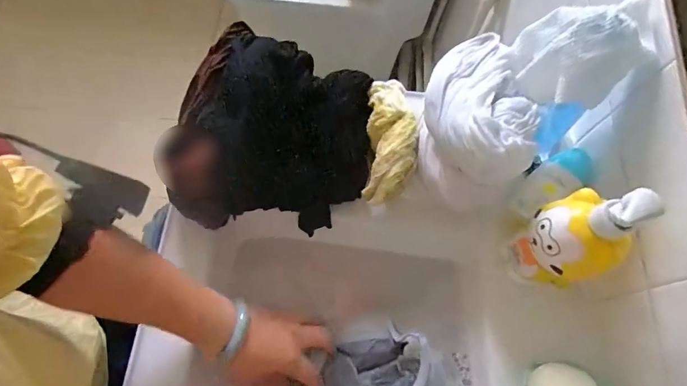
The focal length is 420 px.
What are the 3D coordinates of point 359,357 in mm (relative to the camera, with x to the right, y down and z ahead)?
(18, 197, 517)

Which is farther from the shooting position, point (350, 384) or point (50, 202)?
point (350, 384)

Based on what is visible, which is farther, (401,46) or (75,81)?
(75,81)

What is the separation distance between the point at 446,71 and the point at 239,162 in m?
0.260

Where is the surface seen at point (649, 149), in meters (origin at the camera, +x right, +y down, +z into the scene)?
(0.301, -0.043, 0.455)

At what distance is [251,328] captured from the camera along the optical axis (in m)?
0.441

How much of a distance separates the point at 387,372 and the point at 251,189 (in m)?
0.272

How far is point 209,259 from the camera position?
20.15 inches

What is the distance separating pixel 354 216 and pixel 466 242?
0.139m

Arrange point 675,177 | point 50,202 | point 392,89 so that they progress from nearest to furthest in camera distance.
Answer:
point 50,202, point 675,177, point 392,89

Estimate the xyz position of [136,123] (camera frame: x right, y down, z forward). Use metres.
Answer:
(-0.870, -0.292, 1.699)

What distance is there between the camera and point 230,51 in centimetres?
48.1

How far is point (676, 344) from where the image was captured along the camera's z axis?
428mm

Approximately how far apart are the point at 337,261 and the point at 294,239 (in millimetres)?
64

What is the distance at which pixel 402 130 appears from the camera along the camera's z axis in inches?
19.72

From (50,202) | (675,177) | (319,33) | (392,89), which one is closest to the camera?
(50,202)

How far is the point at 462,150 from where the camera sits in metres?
0.485

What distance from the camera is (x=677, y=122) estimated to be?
0.427m

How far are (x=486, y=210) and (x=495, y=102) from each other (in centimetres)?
12.8

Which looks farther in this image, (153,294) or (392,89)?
(392,89)

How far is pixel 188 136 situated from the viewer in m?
0.476

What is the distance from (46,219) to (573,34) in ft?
1.566

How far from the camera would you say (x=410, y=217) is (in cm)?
53.3
